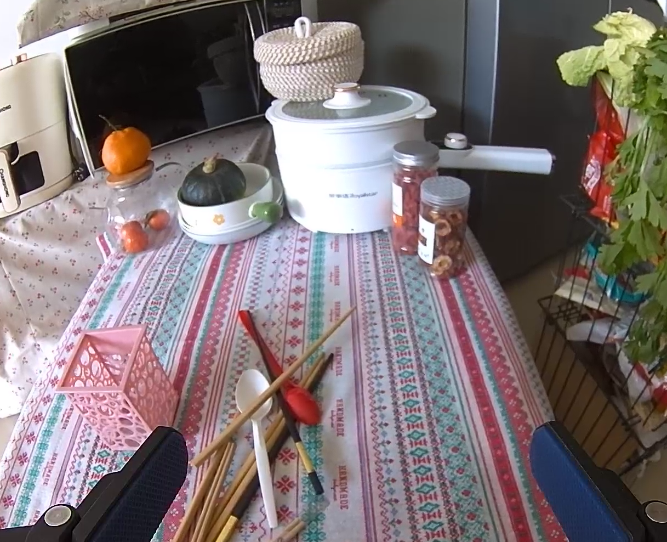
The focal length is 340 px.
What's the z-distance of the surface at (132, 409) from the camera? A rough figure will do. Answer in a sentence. From where the picture was taken, the surface at (132, 409) is about 30cm away.
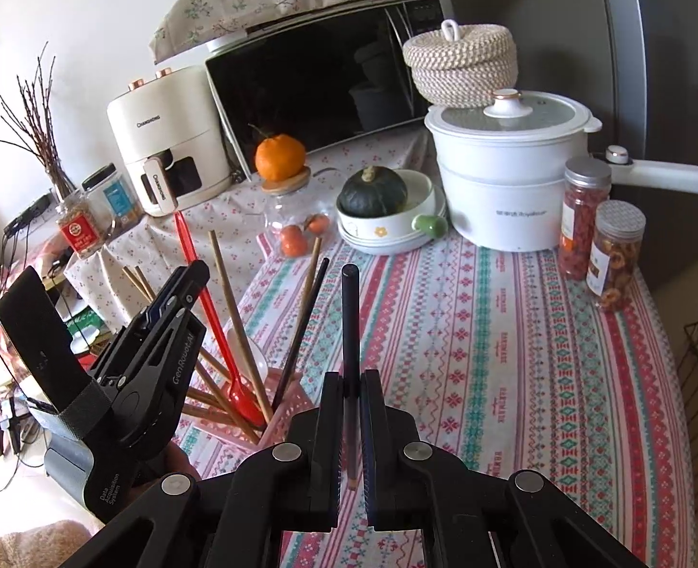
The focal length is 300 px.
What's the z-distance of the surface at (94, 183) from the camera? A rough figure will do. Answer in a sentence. From where the picture was taken, the surface at (94, 183) is about 64cm away.
